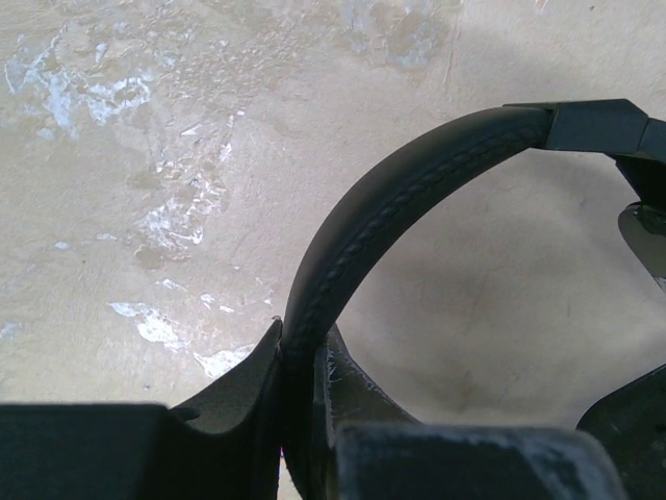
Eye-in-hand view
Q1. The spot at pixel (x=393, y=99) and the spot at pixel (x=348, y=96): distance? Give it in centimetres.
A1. 2.1 centimetres

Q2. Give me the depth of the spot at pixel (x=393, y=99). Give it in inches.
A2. 8.1 inches

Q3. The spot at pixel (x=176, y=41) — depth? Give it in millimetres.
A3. 204 millimetres

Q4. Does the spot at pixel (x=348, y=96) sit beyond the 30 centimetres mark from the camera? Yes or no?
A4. no

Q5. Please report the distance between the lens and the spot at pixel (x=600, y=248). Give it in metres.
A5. 0.215 metres

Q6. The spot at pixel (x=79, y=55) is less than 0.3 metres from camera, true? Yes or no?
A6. yes

